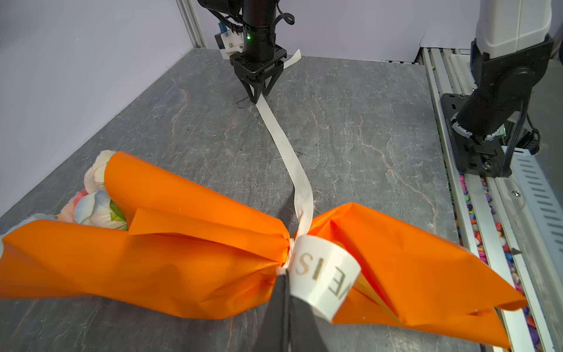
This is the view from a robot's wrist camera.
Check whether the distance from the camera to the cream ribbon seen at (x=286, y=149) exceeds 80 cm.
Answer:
no
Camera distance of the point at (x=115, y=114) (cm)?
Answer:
Depth: 49.4 cm.
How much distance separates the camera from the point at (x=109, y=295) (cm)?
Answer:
The point at (x=109, y=295) sits about 17.5 cm away.
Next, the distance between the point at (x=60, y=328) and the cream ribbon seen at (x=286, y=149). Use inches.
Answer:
My estimate is 14.7 in.
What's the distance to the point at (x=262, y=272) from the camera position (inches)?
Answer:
7.9 in, roughly.
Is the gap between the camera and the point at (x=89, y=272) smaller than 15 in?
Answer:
yes
